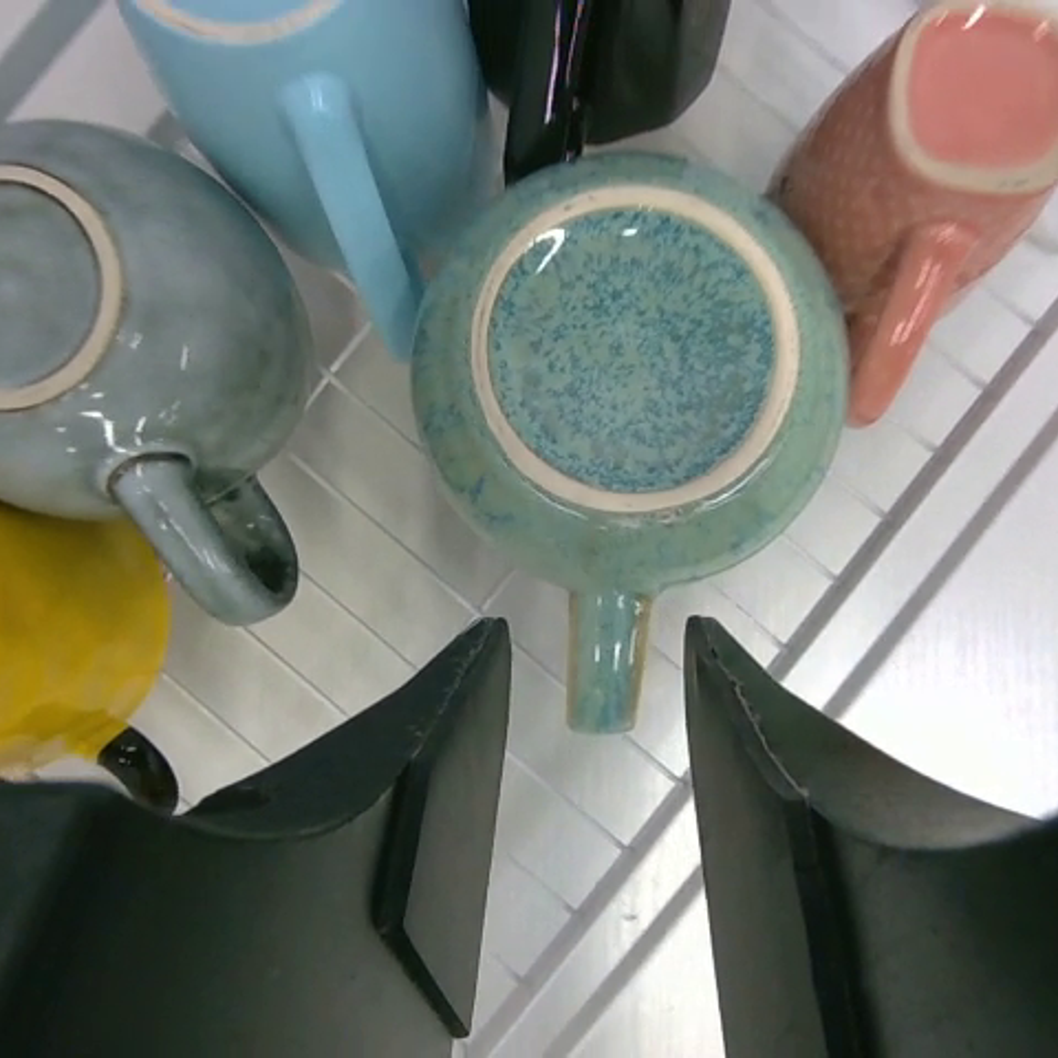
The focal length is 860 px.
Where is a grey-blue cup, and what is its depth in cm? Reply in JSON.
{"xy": [95, 325], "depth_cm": 18.5}
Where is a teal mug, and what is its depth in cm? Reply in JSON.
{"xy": [340, 111], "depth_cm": 18.3}
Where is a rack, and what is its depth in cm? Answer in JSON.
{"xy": [594, 893], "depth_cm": 27.2}
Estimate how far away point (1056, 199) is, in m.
0.313
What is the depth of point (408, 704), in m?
0.103
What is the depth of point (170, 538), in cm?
20.3
